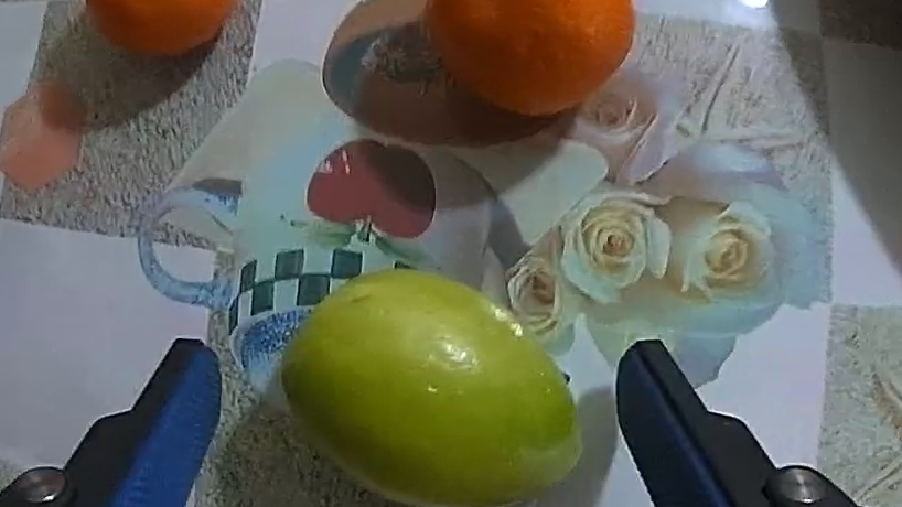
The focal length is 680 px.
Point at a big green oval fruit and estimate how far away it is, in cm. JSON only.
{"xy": [412, 379], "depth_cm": 10.1}
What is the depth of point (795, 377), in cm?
12.1
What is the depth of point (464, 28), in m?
0.118
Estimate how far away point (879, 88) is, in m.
0.130
